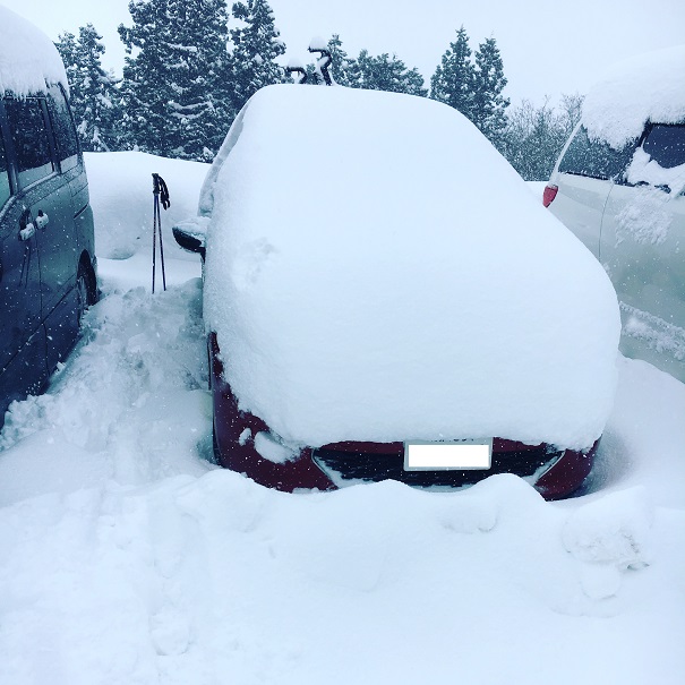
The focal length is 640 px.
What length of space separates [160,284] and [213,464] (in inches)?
135

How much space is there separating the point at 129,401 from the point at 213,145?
29.8m

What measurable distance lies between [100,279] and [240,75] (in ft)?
93.2

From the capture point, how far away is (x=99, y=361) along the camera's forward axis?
3.48 meters

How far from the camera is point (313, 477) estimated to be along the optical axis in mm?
2131

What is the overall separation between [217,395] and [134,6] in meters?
33.2

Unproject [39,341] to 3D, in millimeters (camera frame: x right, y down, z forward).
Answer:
(-1427, -5, 2992)

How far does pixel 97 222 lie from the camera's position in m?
6.64

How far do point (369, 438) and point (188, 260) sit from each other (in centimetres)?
505

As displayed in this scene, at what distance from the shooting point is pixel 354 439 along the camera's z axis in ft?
6.81

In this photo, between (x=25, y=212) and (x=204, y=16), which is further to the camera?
(x=204, y=16)

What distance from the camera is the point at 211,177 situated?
158 inches

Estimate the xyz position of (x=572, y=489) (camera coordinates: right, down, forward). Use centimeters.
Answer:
(84, 54, 233)

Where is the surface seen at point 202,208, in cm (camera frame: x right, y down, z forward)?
(-86, -82, 392)

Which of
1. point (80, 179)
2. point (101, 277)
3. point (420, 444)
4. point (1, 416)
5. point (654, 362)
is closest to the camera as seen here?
point (420, 444)

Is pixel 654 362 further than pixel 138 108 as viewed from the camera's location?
No

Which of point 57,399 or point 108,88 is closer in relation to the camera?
point 57,399

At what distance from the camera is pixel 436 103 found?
359 centimetres

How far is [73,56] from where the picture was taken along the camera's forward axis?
39.3 m

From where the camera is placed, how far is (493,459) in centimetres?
217

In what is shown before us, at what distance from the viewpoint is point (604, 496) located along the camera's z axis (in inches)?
85.7

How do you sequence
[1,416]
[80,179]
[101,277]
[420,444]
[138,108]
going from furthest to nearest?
1. [138,108]
2. [101,277]
3. [80,179]
4. [1,416]
5. [420,444]

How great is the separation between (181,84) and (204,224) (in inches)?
1164
